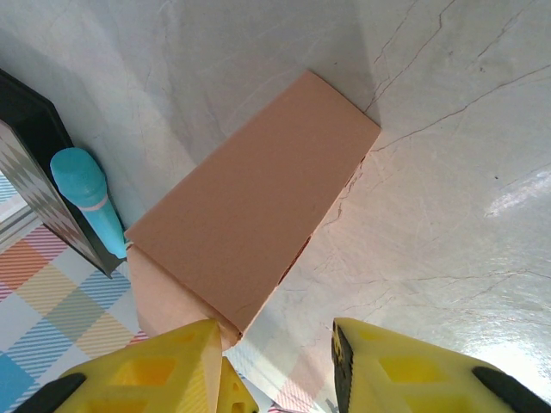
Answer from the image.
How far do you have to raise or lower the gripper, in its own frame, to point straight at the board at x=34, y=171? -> Move the gripper 2.2 inches down.
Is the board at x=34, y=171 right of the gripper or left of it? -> It's left for the board at x=34, y=171.
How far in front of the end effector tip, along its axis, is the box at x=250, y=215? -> Looks like 0.9 inches.
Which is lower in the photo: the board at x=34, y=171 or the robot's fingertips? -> The robot's fingertips are lower in the photo.
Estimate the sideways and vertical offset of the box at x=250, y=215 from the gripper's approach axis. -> Move the gripper 0.3 inches left and 1.0 inches up.
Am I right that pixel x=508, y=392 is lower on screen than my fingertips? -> Yes.
